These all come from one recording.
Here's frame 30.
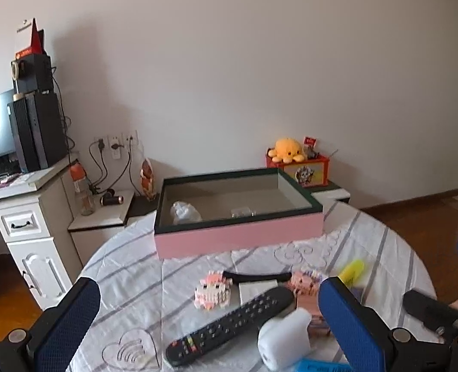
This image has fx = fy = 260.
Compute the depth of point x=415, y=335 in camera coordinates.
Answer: 21.2 centimetres.
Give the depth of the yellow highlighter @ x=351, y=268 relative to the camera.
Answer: 32.2 centimetres.
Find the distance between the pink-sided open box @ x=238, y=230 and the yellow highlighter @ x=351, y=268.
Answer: 18.3 centimetres.
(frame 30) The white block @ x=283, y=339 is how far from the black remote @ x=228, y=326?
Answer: 6.5 centimetres.
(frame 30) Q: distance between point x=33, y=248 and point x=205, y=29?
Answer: 142.4 centimetres.
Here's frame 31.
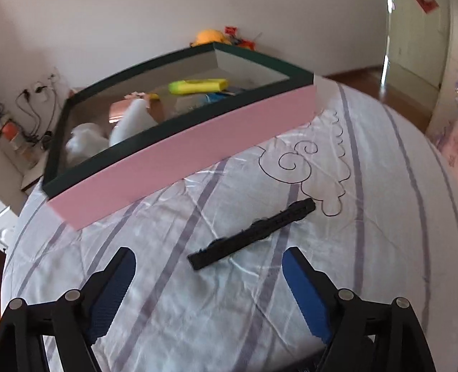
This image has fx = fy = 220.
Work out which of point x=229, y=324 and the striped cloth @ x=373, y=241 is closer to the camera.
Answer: Point x=229, y=324.
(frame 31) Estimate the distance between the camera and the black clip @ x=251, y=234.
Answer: 14.0 centimetres.
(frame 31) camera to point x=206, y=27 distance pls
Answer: 106.6 centimetres.
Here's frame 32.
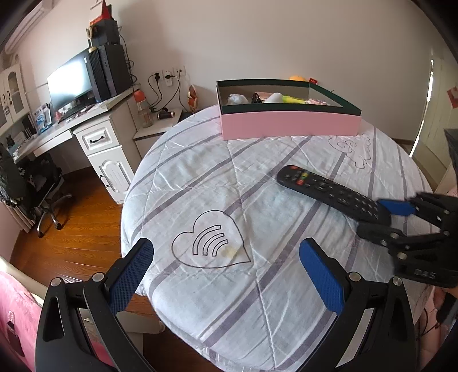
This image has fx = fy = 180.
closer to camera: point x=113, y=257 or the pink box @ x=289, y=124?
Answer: The pink box @ x=289, y=124.
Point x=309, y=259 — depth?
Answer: 9.0 centimetres.
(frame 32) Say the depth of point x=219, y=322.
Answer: 10.2 centimetres.
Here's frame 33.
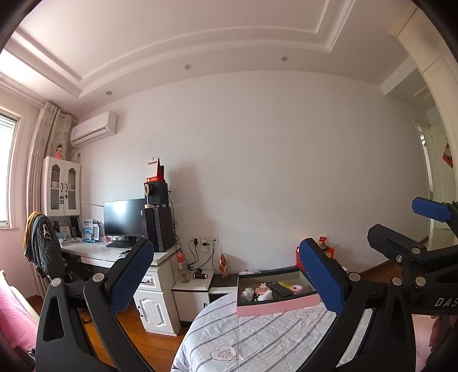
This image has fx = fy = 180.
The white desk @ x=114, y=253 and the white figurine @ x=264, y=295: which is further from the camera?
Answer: The white desk.
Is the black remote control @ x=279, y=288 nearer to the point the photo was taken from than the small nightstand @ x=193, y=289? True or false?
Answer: True.
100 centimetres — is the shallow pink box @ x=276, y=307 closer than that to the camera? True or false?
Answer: True.
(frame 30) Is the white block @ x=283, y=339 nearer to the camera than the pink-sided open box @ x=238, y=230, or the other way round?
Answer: The white block.
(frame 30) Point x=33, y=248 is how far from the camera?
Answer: 92.8 centimetres.
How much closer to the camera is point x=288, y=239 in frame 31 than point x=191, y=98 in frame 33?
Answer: 163.9 centimetres.
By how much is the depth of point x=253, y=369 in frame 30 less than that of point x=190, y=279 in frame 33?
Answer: 114.8 centimetres.
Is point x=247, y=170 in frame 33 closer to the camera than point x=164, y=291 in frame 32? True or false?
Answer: False.
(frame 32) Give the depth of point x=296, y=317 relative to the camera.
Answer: 9.6 centimetres.
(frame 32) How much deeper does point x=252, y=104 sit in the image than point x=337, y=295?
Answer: 19.2 centimetres.
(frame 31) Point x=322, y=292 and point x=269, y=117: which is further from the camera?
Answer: Point x=269, y=117.
